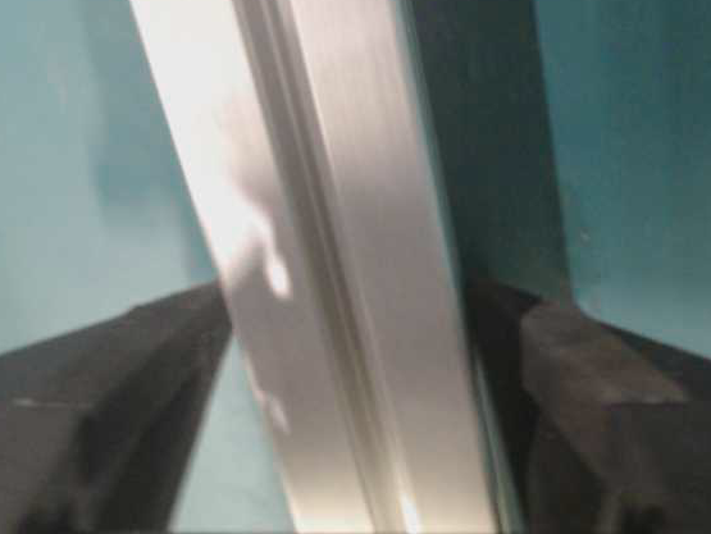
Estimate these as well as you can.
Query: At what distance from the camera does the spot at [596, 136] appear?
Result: 155 millimeters.
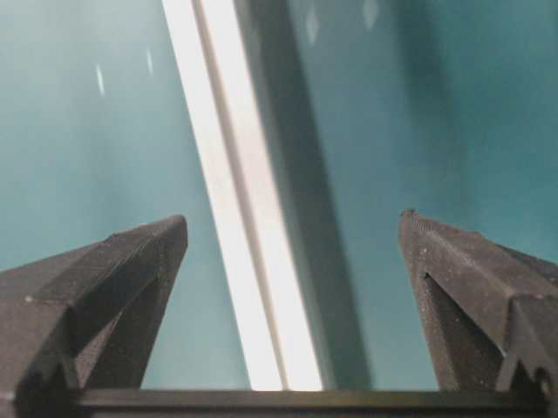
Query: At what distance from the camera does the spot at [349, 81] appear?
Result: 295 millimeters.
